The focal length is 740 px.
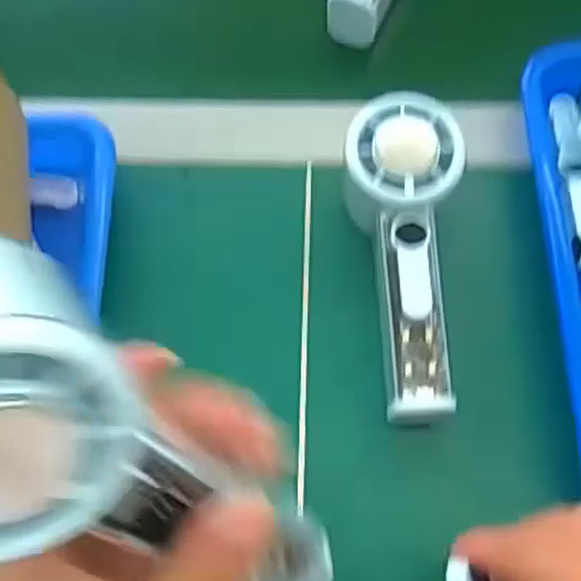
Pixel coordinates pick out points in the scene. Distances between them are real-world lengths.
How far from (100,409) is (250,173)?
28.1 centimetres

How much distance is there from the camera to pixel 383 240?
1.182ft

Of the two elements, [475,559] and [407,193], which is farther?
[407,193]

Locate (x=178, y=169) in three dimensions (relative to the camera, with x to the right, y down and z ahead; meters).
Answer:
(-0.062, -0.067, 0.413)

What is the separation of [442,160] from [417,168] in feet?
0.05

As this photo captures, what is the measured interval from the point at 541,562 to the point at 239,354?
0.20 m

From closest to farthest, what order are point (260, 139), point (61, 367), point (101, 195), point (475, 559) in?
point (61, 367)
point (475, 559)
point (101, 195)
point (260, 139)

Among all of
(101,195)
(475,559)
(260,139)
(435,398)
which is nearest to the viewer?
(475,559)

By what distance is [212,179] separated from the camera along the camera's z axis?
1.368 ft

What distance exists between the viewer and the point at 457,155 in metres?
0.36

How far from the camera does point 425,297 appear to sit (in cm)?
34.5

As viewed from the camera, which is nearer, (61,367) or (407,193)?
(61,367)

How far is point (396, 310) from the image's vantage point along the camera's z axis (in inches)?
13.77

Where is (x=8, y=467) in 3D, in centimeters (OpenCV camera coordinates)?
(-5.7, 3.6, 15.0)

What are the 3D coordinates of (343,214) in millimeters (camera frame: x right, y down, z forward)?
(30, -43, 422)

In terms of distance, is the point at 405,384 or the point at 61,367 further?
the point at 405,384

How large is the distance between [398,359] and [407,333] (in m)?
0.01

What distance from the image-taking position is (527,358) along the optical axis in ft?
1.32

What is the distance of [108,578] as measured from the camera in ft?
0.63

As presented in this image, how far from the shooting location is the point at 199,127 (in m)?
0.65

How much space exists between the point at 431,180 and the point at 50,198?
205 mm

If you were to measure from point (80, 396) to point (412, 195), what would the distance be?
0.24 meters

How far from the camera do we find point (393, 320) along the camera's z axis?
0.35 m
